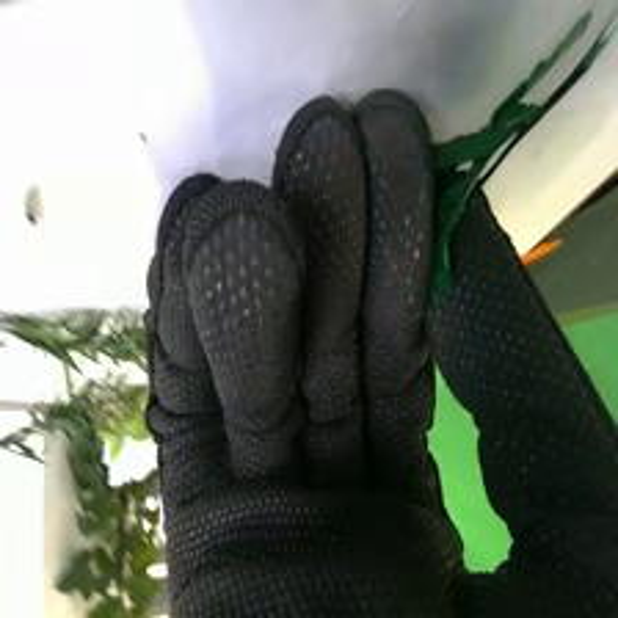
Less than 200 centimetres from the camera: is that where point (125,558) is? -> no
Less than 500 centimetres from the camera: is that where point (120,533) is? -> yes
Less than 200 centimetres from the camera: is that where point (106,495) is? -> no
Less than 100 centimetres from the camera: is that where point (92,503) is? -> no
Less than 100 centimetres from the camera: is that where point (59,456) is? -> no
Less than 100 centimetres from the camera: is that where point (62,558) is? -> no
